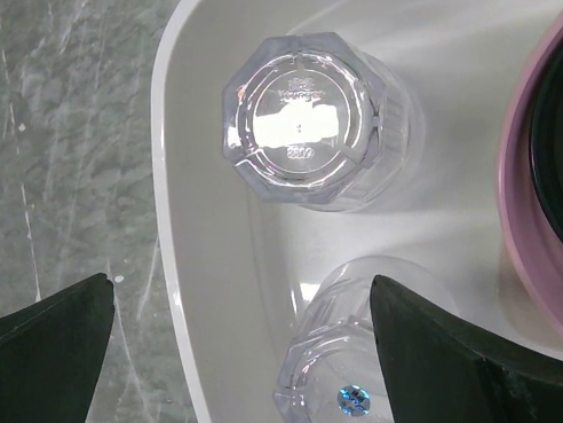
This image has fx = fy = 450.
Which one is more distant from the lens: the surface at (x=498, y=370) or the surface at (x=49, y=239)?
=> surface at (x=49, y=239)
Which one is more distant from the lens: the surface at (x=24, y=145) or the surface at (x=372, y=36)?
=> surface at (x=24, y=145)
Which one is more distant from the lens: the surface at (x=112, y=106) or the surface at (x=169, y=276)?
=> surface at (x=112, y=106)
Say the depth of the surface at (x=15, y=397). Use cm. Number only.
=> 8.6
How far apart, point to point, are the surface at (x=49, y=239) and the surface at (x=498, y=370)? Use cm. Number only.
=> 34.3
